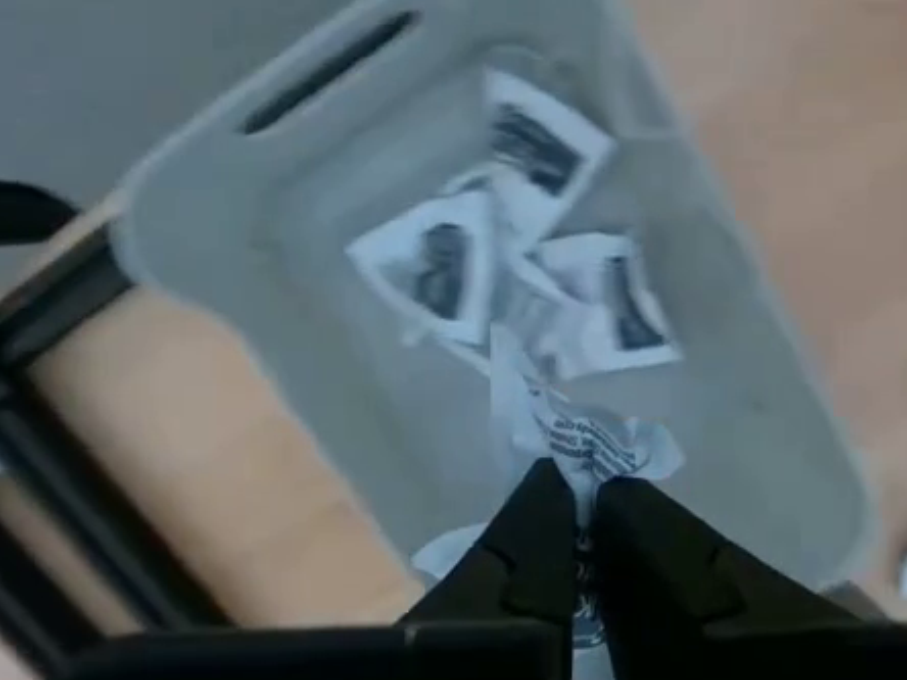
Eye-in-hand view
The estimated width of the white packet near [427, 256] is 4.9 centimetres.
